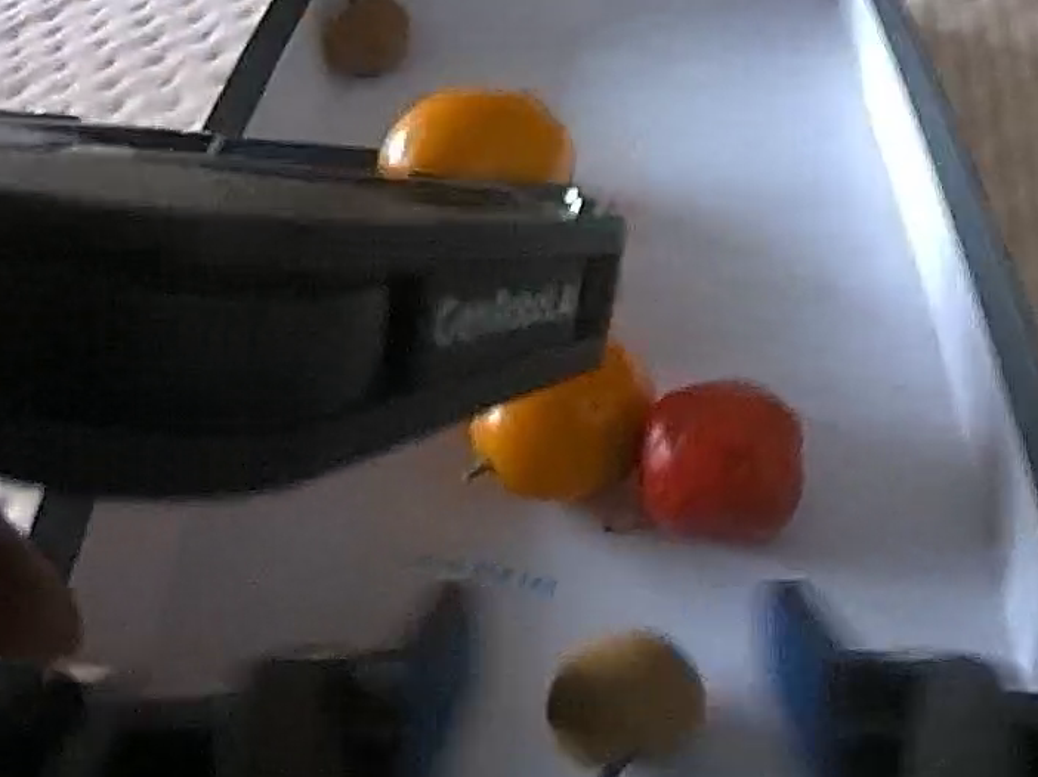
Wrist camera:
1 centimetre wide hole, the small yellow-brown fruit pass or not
No
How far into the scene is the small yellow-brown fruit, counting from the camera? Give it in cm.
16.4
